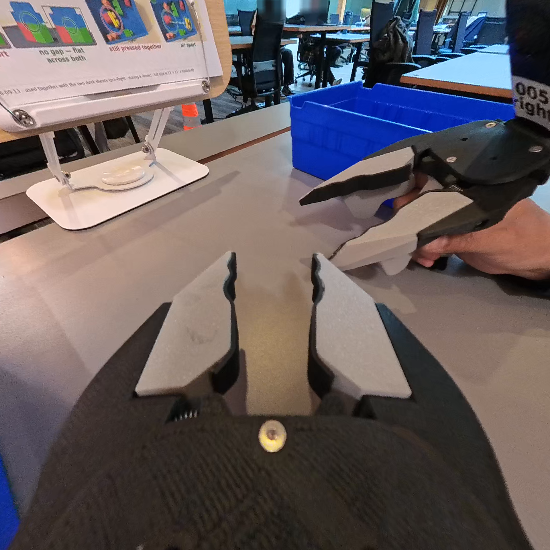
1. Find the depth of pixel (496,181). Give it in mm. Return JSON.
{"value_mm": 144}
2. So how far is pixel (3,63) from pixel (310,271) (mm)? Return JSON.
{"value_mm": 300}
3. Tell me if pixel (310,271) is nearer to the camera than 200mm. Return JSON.
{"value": false}
